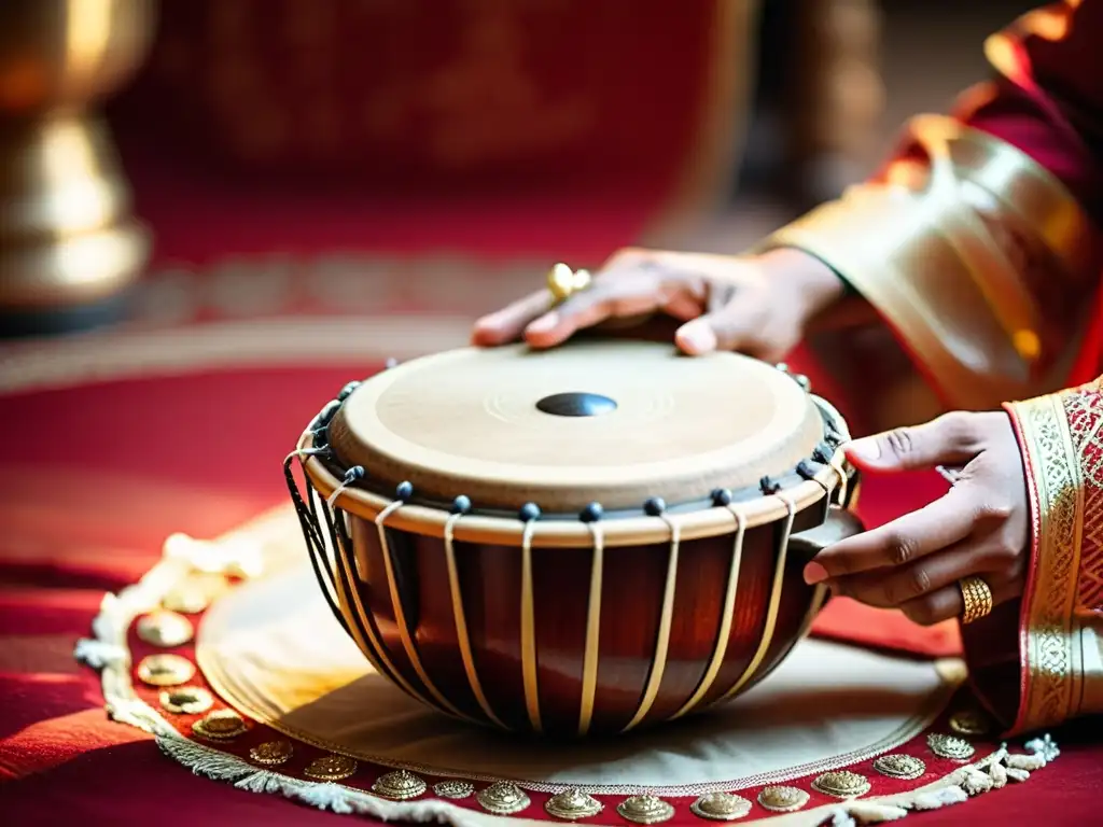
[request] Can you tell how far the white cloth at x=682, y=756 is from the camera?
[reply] 1123 mm
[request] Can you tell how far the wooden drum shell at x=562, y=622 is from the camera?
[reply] 1047 mm
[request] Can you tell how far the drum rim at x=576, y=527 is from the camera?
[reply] 1016 mm
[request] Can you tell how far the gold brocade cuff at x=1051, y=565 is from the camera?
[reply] 1110 mm
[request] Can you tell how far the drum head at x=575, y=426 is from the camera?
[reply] 1081 mm
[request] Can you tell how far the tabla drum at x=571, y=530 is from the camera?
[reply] 1015 mm
